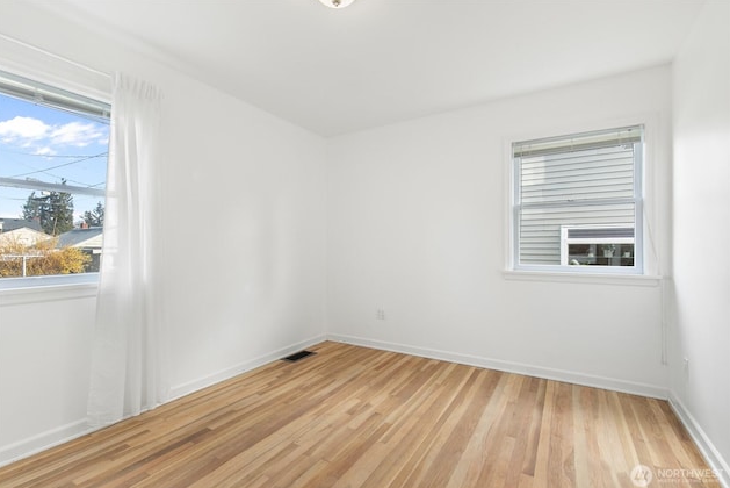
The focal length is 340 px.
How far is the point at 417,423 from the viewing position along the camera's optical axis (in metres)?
2.38

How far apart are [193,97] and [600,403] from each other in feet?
13.8

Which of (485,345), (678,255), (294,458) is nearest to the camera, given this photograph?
(294,458)

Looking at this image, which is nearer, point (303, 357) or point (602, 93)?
point (602, 93)

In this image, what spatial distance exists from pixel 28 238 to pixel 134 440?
143cm

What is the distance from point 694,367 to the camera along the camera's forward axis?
218 centimetres

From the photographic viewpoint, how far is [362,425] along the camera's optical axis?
2357 millimetres

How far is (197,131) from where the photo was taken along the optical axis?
9.72ft

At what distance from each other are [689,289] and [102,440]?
4009mm

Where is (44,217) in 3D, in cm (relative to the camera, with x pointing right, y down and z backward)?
(-206, -17, -217)

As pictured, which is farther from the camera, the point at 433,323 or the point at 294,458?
the point at 433,323

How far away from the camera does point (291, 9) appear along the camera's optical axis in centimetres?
209

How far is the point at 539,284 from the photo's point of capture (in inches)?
127

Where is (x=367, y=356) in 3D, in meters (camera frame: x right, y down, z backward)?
(0.03, 1.28, -3.84)

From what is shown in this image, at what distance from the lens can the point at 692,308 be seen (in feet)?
7.37

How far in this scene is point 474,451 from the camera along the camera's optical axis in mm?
2055

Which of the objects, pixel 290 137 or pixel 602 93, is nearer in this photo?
pixel 602 93

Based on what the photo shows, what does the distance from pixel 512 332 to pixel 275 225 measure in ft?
8.92

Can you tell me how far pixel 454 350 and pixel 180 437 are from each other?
2597 mm

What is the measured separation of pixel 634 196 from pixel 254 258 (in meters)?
3.57

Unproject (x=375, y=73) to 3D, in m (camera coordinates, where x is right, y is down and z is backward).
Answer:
(0.09, -1.45, -2.87)

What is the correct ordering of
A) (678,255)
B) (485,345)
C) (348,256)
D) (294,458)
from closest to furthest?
1. (294,458)
2. (678,255)
3. (485,345)
4. (348,256)

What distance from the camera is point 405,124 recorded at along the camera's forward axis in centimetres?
394
